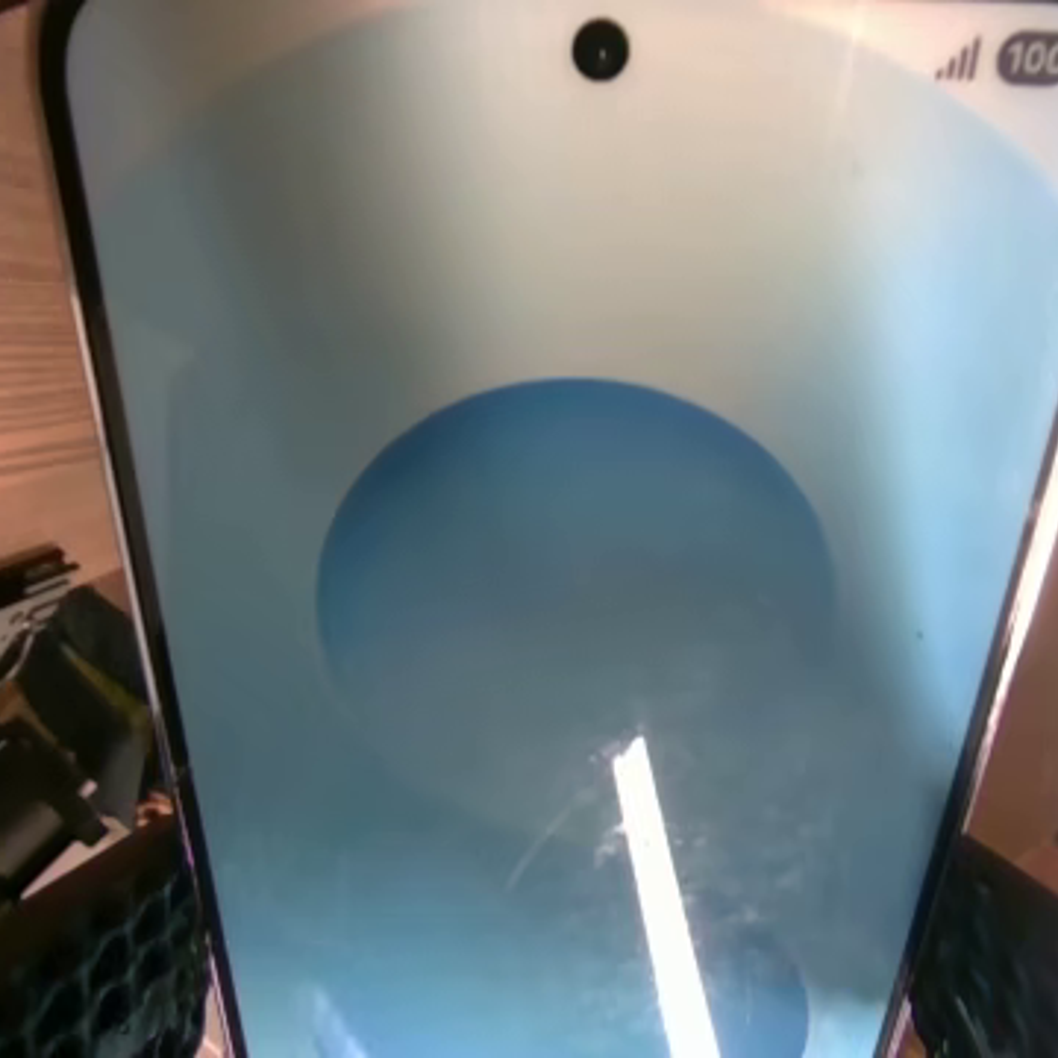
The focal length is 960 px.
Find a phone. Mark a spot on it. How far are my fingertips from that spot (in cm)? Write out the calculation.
Where the fingertips would meet: pixel (562, 868), depth ≈ 9.5 cm
Phone: pixel (601, 295), depth ≈ 7.1 cm
Ahead = object depth − fingertip depth = 7.1 − 9.5 = -2.4 cm
Right of the fingertips ≈ 0.3 cm
Down from the fingertips ≈ -5.1 cm
Total distance = √(ahead² + right² + down²) = √((-2.4)² + 0.3² + (-5.1)²) = 5.6 cm
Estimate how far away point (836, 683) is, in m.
0.083
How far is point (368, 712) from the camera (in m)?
0.085
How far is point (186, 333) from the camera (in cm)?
7.2
